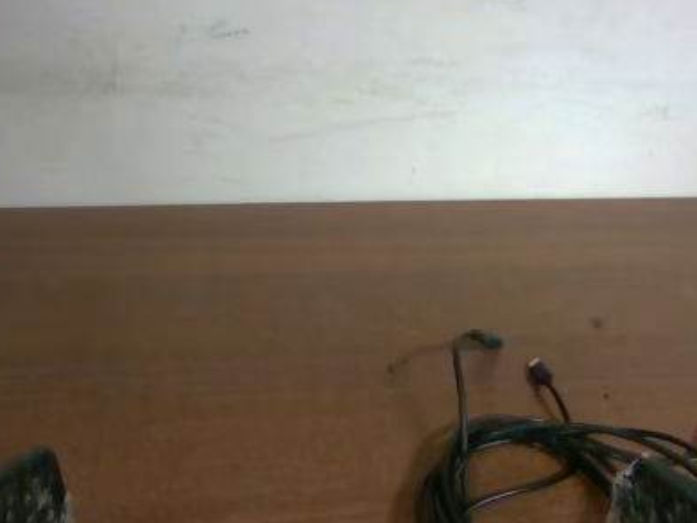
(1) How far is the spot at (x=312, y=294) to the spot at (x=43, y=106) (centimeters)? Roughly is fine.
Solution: 33 centimeters
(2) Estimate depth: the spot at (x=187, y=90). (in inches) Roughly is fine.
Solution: 22 inches
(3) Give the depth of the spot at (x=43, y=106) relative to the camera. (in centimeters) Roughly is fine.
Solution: 57 centimeters
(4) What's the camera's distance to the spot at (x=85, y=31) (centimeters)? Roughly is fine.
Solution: 54 centimeters
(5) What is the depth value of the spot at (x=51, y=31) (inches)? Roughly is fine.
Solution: 21 inches
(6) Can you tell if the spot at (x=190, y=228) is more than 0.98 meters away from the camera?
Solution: no
